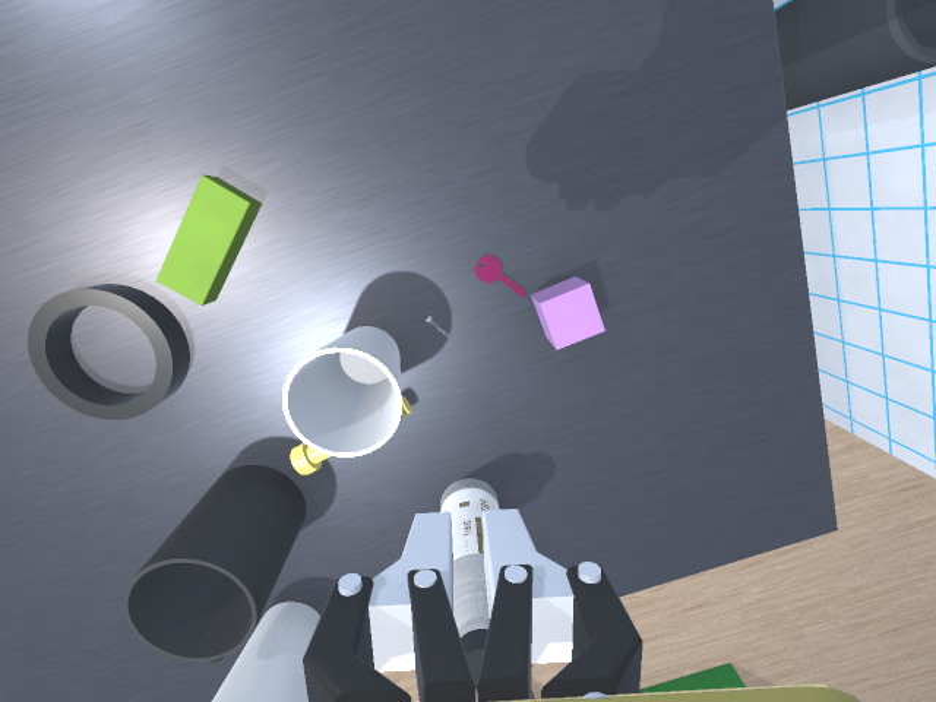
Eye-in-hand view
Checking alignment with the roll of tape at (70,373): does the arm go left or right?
left
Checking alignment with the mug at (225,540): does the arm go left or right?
left
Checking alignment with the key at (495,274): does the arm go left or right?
right
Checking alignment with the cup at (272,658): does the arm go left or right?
left
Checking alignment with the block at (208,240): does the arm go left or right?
left
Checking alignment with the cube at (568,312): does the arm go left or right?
right
